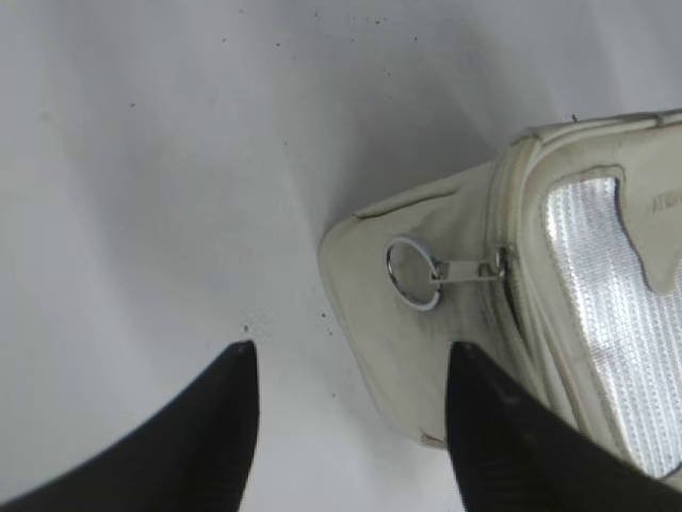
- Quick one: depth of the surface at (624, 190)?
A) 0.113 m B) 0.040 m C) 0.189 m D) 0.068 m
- C
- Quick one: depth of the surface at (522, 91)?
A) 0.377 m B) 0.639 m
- A
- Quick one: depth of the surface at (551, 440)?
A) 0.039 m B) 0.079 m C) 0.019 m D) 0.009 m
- B
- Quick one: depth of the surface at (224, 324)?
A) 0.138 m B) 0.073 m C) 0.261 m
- C
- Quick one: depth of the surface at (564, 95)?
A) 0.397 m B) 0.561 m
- A
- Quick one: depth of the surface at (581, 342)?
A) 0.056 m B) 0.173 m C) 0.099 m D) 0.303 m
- B
